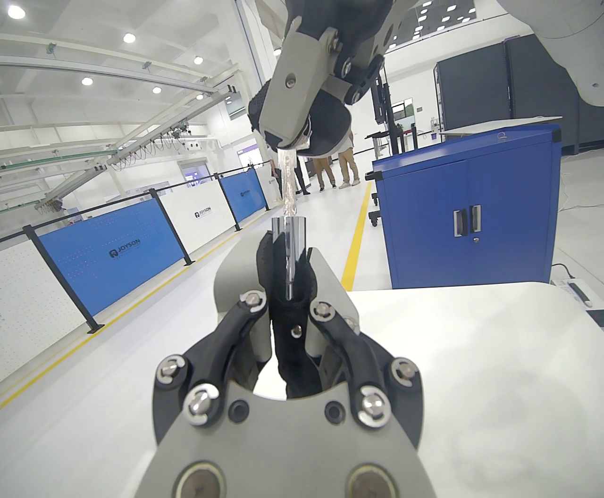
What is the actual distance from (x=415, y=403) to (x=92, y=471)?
1632 millimetres

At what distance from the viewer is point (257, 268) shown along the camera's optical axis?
0.099 meters

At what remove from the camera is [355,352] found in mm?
74

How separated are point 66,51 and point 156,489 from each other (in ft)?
16.464

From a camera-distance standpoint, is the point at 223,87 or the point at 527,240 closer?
the point at 527,240

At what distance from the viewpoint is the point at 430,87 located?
480.8 cm

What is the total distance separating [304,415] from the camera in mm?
59

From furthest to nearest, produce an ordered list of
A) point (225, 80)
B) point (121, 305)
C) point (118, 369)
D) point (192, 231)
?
point (225, 80) > point (192, 231) > point (121, 305) > point (118, 369)

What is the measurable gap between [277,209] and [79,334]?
4254 mm

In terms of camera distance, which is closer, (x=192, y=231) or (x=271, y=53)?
(x=192, y=231)

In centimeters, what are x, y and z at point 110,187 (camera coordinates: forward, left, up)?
(489.3, 401.3, 147.6)

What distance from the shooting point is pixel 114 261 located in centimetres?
257.3

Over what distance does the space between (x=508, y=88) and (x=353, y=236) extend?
2.773 metres

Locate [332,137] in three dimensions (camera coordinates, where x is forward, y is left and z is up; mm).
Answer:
(122, -24, 63)

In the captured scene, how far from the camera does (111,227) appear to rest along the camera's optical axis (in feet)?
8.450

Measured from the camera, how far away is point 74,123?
13.481 feet

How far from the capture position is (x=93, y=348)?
198.3 cm
